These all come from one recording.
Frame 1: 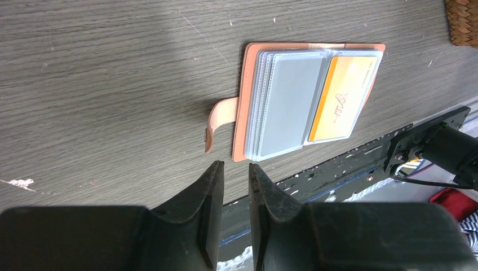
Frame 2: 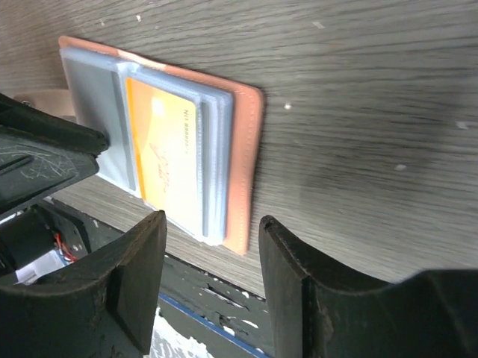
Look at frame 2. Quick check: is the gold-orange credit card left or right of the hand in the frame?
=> Left
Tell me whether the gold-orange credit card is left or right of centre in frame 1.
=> Right
